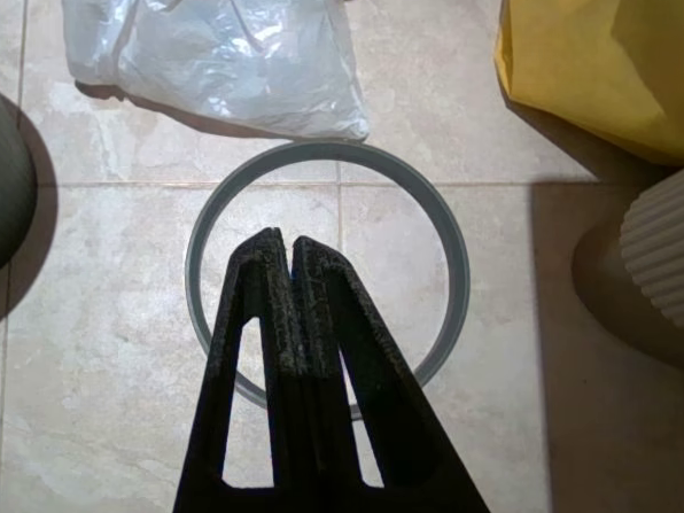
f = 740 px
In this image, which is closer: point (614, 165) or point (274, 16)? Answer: Point (274, 16)
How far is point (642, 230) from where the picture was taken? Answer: 59.0 cm
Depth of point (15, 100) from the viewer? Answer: 67.0 cm
